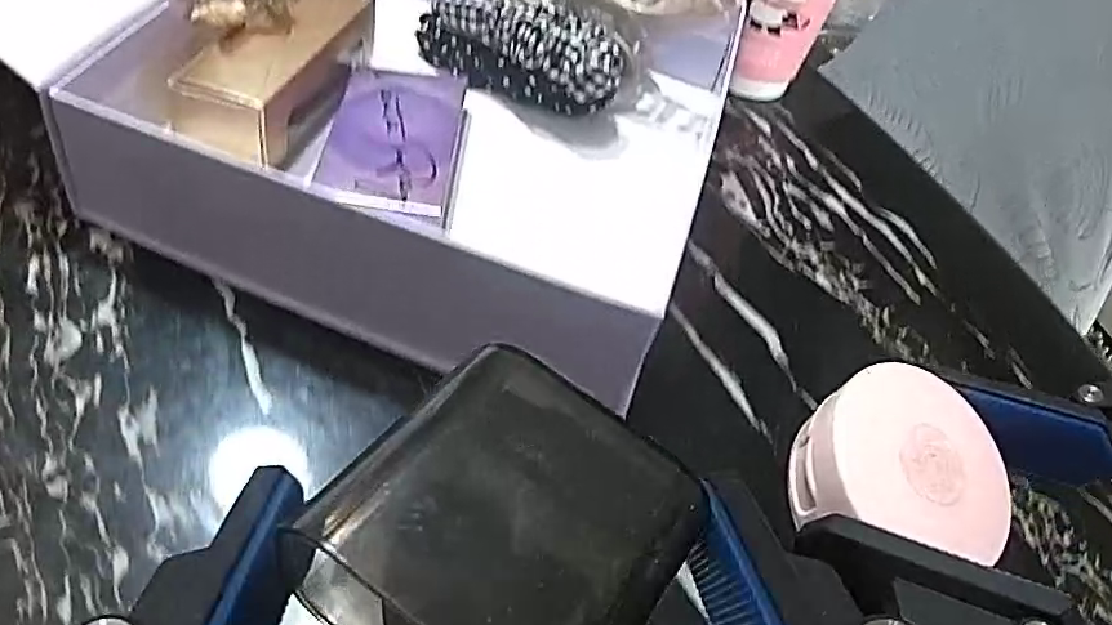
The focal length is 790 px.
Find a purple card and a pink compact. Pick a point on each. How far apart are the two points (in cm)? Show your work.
Purple card: pixel (395, 148), depth ≈ 30.2 cm
Pink compact: pixel (903, 481), depth ≈ 13.1 cm
Gap in the image plane ≈ 14.4 cm
Depth gap = 30.2 - 13.1 = 17.1 cm
Distance = √(gap in the image plane² + depth gap²) = √(14.4² + 17.1²) = 22.4 cm
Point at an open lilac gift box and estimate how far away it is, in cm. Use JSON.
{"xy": [387, 257], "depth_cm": 23.3}
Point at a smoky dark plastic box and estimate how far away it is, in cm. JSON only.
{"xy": [492, 598], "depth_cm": 8.6}
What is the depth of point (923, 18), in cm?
78.0
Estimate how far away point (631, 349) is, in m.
0.22
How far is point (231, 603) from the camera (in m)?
0.08
